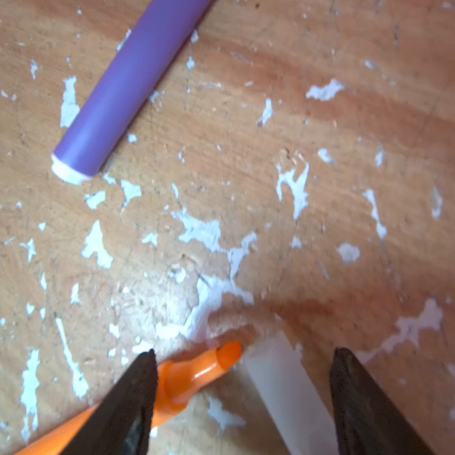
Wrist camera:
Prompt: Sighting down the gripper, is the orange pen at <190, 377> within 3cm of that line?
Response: yes

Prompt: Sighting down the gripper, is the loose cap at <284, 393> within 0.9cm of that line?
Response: no

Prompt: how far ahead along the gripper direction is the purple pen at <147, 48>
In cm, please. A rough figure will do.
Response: 5cm from the fingertips.

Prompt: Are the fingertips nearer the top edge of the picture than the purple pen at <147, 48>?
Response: No.

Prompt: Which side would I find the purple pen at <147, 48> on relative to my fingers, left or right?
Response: I'm going with left.

